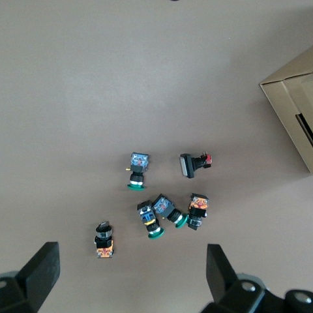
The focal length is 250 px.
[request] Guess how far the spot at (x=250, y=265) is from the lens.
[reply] 60.9cm
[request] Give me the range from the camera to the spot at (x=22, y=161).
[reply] 54.1cm
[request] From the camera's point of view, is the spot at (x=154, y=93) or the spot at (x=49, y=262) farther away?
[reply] the spot at (x=154, y=93)
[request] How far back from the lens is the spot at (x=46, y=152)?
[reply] 54.1cm
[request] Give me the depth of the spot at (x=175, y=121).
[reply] 54.6cm
